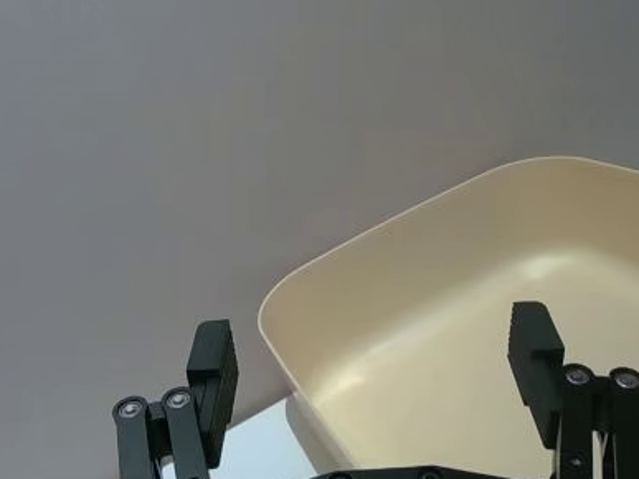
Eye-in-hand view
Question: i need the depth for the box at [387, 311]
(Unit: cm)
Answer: 44.1 centimetres.

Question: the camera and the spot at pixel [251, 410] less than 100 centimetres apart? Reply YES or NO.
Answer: YES.

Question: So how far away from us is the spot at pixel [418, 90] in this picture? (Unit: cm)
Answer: 41.2 centimetres.

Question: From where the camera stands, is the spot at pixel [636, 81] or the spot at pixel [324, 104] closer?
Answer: The spot at pixel [324, 104].

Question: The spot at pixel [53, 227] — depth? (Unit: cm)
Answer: 34.5 centimetres.

